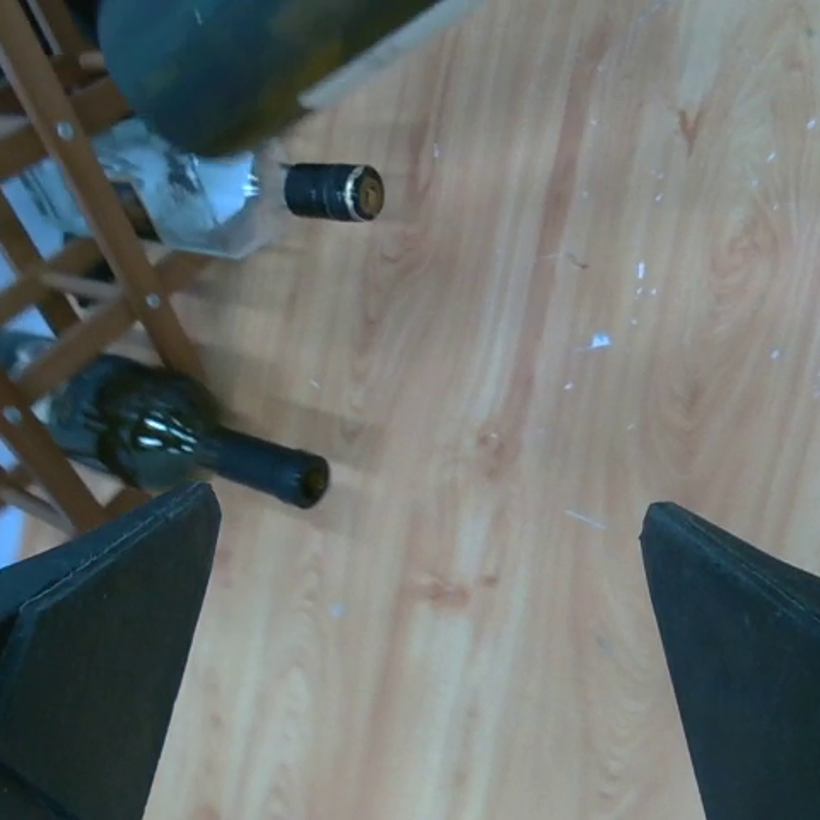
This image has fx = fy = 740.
Which direction in the picture, right or left, would the bottle located at (128, 417) travel if it were pushed directly away from the gripper? -> Left.
Left or right: which direction should I push the bottle located at (128, 417) to widen its gap from the photo's centre line? -> Left.
